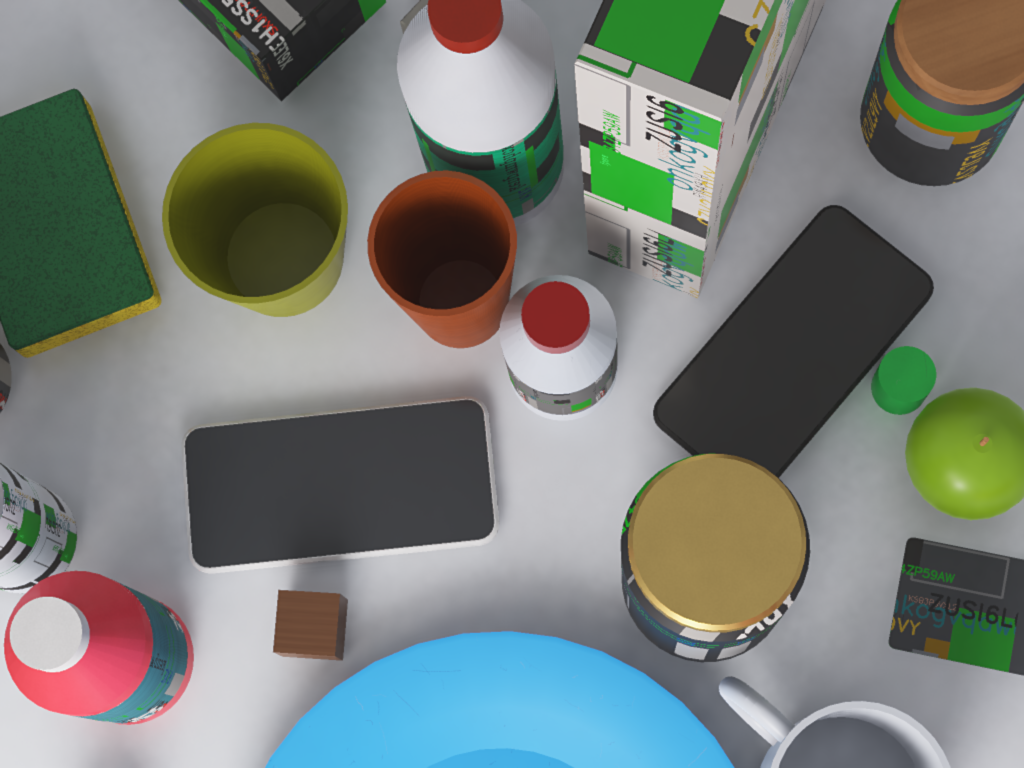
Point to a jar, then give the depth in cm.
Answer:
(712, 556), 88.3 cm

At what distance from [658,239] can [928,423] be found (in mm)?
151

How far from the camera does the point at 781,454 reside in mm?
1031

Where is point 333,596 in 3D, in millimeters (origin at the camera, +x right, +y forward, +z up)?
(-83, 1008, -99)

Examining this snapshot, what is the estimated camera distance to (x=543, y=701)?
3.315 feet

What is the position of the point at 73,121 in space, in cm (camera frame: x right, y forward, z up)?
(-21.7, 106.5, 13.0)

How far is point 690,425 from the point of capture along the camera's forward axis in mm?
1036

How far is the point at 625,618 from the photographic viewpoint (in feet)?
3.372

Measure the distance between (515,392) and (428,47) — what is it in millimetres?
211

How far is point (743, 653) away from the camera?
1.013 metres

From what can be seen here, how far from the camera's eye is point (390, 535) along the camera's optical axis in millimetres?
1033

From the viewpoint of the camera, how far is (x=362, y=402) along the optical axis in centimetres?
105.5

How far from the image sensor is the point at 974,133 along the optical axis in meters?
0.976

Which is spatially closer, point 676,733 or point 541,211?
point 676,733

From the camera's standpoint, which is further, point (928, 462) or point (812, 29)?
point (812, 29)

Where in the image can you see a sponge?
(64,230)

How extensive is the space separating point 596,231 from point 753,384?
0.108m

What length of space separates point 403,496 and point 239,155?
180mm
